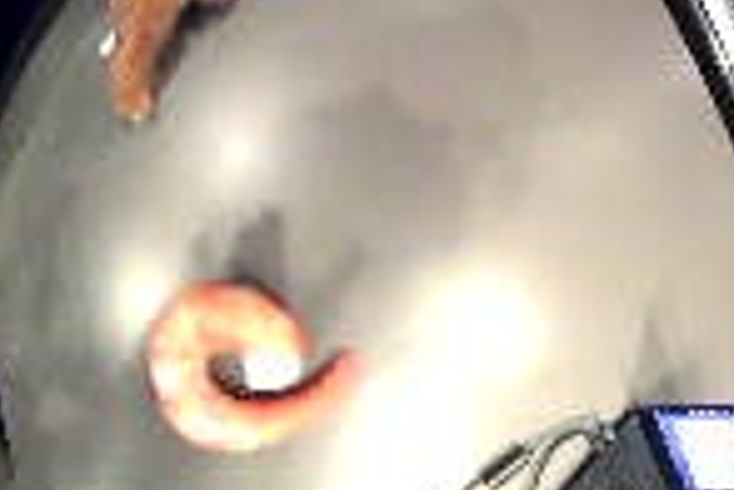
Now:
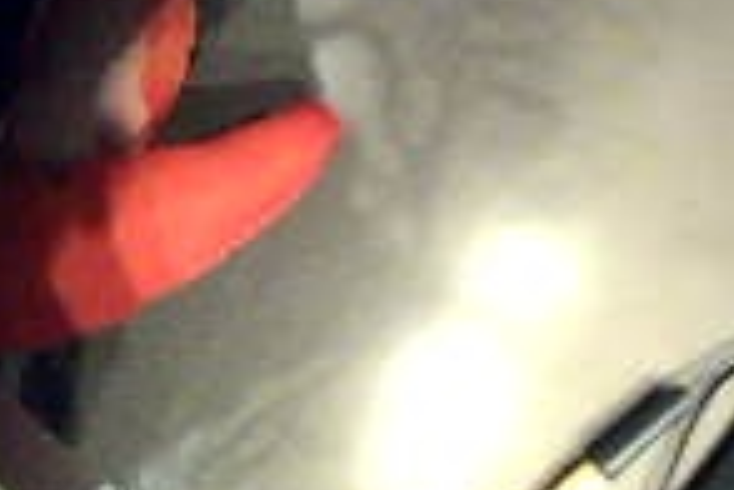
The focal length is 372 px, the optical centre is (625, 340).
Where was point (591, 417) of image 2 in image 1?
[482, 463]
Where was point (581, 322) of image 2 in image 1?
[472, 423]
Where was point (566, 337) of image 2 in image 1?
[466, 430]
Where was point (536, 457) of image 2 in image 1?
[458, 480]
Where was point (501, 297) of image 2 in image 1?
[438, 418]
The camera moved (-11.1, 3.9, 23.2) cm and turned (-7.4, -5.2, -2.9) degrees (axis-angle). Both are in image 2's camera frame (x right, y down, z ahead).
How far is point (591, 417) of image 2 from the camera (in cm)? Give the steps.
In image 1: (482, 463)
Lens distortion: too large to triangulate
Depth: about 18.0 cm
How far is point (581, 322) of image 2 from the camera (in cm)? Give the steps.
In image 1: (472, 423)
Lens distortion: too large to triangulate
Depth: about 16.0 cm
